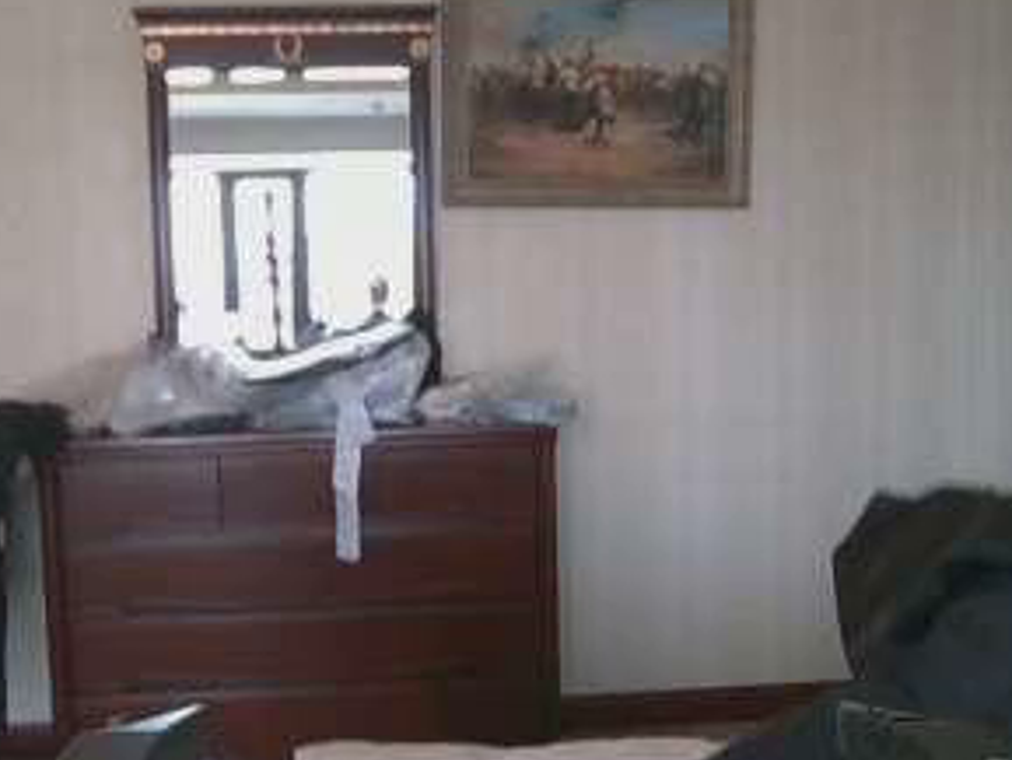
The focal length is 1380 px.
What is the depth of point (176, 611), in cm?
313.6
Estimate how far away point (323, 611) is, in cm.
316.6
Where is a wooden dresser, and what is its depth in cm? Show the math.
Pixel: (194, 583)
Endpoints: (45, 610), (553, 593)
Span in the image = sqrt((553 - 45)^2 + (610 - 593)^2) = 508 px
True span ≈ 115.8 cm
Distance from the camera = focal length * true span / span in the image = 1380 * 115.8 / 508 = 314.6 cm
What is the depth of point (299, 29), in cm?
345.6
